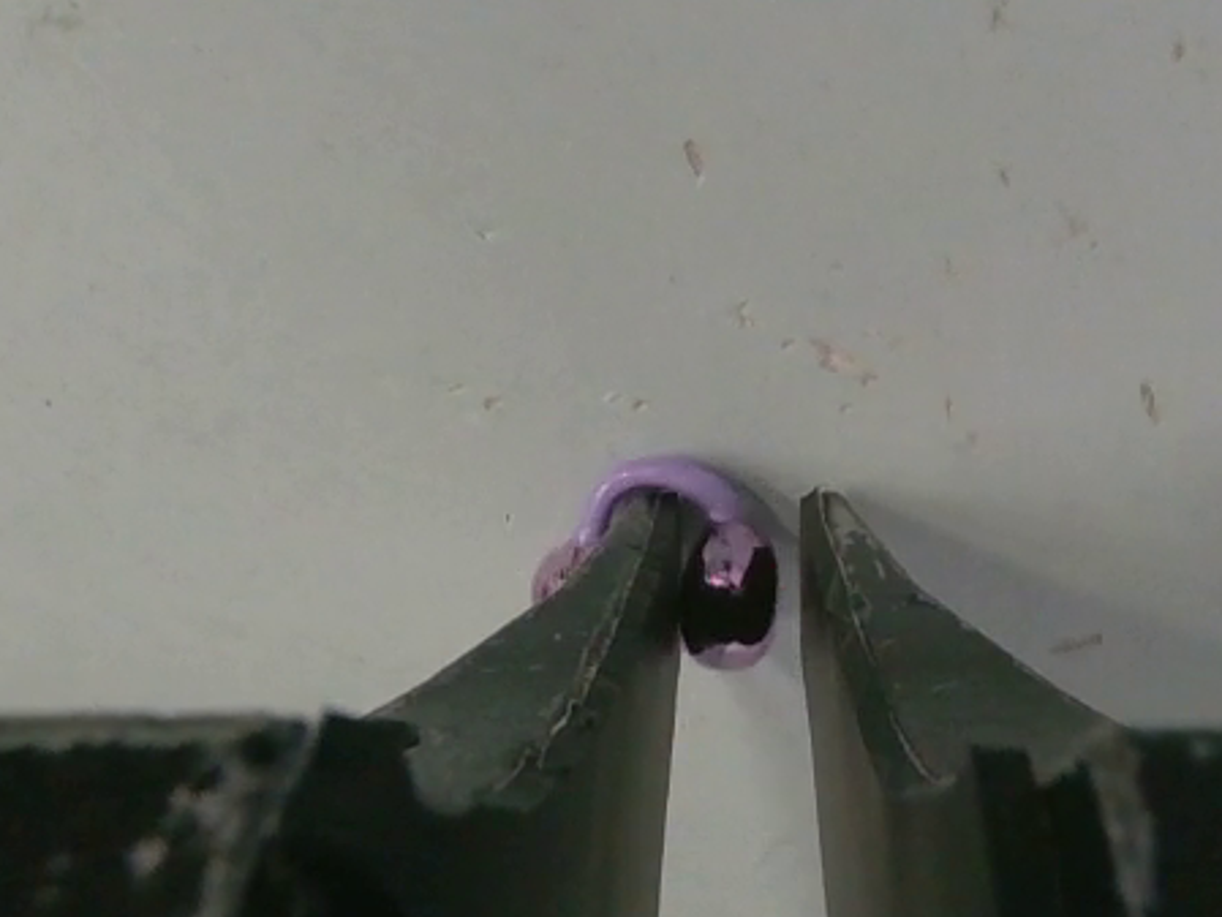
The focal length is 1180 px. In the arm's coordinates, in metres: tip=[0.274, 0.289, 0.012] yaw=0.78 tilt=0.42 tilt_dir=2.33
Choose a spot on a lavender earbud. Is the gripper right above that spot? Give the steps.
Lavender earbud: pixel (736, 556)
Where the gripper would land: (737, 512)
Gap right in the picture ~ -0.001 m
Gap up in the picture ~ -0.004 m
Picture right, in the arm's axes = (cos(yaw), sin(yaw)) = (cos(0.78), sin(0.78)) = (0.711, 0.703)
Picture up, in the arm's axes = (-sin(yaw), cos(yaw)) = (-0.703, 0.711)
Move = gap right * picture right + gap up * picture up = -0.001 * (0.711, 0.703) + (-0.004) * (-0.703, 0.711) = (0.002, -0.004) m
Target = tip + move = (0.274, 0.289) + (0.002, -0.004) = (0.276, 0.285) m
Distance to move = sqrt(0.002**2 + (-0.004)**2) = 0.004 m
Lined up (within 0.02 m)? 0.004 < 0.02, so yes
